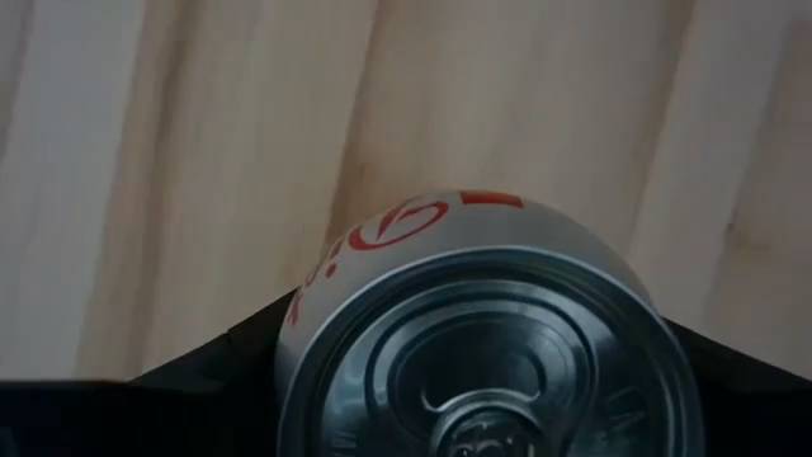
- How far away from the fingertips is the silver canned beverage seen at (x=477, y=343)? (in cm)
- It's 4.0 cm.
